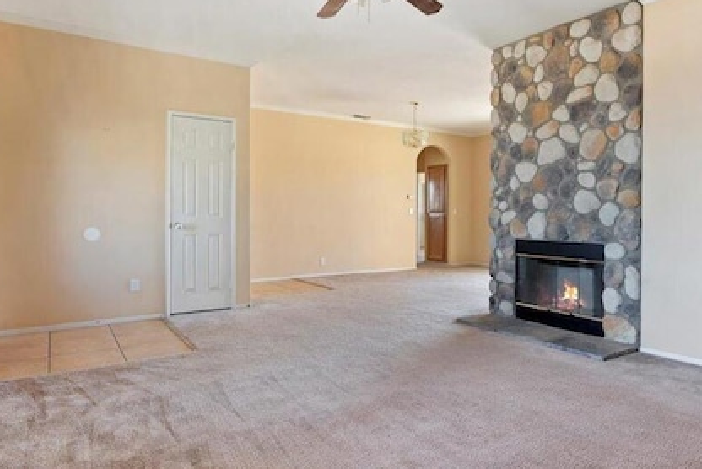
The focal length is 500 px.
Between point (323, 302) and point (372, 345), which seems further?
point (323, 302)

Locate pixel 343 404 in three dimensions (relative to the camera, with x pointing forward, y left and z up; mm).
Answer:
(2837, 34, -943)

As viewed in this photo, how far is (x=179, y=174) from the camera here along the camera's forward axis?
516 centimetres

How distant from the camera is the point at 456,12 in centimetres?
398

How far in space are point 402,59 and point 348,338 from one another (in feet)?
9.65

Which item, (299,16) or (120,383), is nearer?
(120,383)

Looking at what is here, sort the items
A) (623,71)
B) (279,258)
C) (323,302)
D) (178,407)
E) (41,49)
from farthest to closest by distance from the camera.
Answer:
1. (279,258)
2. (323,302)
3. (41,49)
4. (623,71)
5. (178,407)

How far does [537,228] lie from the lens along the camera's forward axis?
451cm

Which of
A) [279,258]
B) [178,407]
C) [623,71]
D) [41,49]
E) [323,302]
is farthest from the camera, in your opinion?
[279,258]

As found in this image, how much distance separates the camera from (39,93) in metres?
4.54

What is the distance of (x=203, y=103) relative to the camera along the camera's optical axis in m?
5.26

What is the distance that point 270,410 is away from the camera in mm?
2760

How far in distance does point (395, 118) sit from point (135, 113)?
15.1 ft

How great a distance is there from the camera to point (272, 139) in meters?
7.70

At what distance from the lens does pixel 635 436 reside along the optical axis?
2342mm

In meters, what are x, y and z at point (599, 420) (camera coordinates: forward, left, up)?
(2.52, -1.29, -0.96)

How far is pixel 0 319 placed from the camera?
4.45 meters

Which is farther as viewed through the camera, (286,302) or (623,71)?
(286,302)

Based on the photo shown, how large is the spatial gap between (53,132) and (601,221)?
4798mm

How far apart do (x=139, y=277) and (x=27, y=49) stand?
7.27 ft

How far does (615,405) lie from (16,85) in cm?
518

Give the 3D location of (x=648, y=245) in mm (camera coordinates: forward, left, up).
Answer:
(3673, -2279, -82)

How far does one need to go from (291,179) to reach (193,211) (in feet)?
9.25
